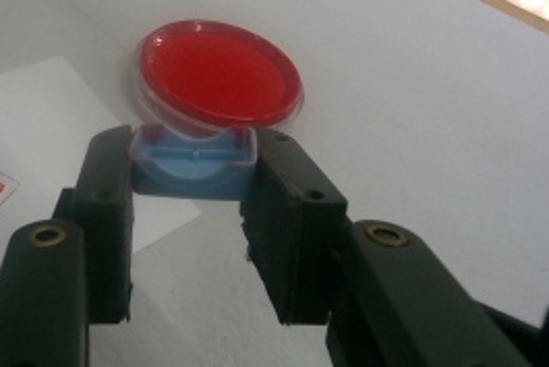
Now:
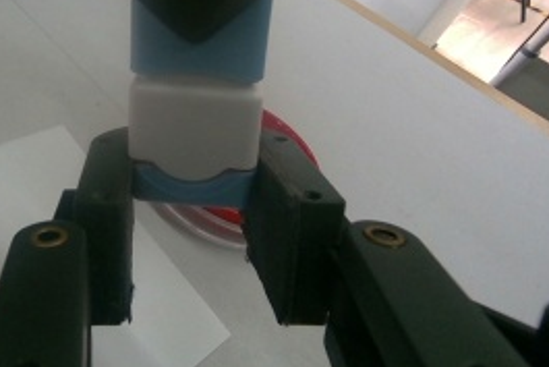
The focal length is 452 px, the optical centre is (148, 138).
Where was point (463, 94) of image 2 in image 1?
[486, 17]
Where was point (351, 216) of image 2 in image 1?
[338, 124]
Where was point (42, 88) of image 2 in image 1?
[45, 28]
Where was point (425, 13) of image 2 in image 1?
out of view
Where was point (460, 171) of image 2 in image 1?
[470, 86]
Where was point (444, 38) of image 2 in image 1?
out of view
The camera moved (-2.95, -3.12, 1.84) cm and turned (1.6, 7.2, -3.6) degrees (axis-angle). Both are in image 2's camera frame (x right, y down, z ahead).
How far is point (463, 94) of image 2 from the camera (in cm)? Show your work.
In image 1: (486, 17)
Lens distortion: small
With the camera's turn undone = (486, 17) rotated by (-1.6, -7.2, 3.6) degrees = (409, 57)
Parallax in x = 409 - 463 = -54 px
Pixels from centre = 409 - 148 = 261 px
Depth = (focal length × move right - pixels from centre × move ahead) / parallax = (452 × (-2.95) - 261 × 1.84) / (-54) = (-1333.4 - 480.24) / (-54) = -1813.64 / (-54) = 33.6 cm
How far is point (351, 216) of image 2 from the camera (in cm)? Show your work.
In image 1: (338, 124)
Lens distortion: small
With the camera's turn undone = (338, 124) rotated by (-1.6, -7.2, 3.6) degrees = (274, 147)
Parallax in x = 274 - 351 = -77 px
Pixels from centre = 274 - 148 = 126 px
Depth = (focal length × move right - pixels from centre × move ahead) / parallax = (452 × (-2.95) - 126 × 1.84) / (-77) = (-1333.4 - 231.84) / (-77) = -1565.24 / (-77) = 20.3 cm
